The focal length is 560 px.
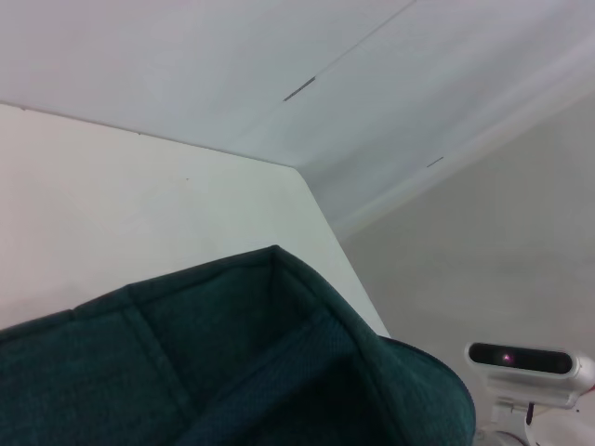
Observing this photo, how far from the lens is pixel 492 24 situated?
0.69m

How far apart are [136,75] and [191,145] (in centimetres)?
17.5

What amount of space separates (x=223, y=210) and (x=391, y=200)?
2.663ft

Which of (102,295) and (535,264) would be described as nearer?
(102,295)

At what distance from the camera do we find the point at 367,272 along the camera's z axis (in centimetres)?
148.8

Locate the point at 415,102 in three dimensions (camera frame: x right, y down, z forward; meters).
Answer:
(0.180, -0.180, 0.831)

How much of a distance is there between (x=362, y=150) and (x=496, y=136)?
0.49 meters

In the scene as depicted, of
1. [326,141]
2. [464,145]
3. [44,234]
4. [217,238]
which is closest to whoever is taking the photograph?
[44,234]

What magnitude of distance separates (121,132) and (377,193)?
805 mm

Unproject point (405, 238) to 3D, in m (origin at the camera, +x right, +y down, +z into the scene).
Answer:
(0.291, 0.032, 1.446)

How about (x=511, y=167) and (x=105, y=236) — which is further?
(x=511, y=167)

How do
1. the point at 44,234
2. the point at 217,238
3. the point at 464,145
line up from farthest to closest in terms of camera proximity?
1. the point at 464,145
2. the point at 217,238
3. the point at 44,234

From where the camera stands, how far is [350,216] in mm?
1326

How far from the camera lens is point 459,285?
1.40 metres

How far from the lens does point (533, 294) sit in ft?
4.39

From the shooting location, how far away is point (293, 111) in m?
0.67

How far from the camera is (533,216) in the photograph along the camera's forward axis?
4.367 feet

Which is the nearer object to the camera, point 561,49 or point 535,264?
point 561,49

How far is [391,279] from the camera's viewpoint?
1465mm

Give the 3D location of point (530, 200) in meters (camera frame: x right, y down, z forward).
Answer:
(0.557, -0.060, 1.332)

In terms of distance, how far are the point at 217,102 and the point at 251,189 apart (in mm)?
153

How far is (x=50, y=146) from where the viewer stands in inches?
16.89

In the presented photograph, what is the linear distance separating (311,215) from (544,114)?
2.450ft
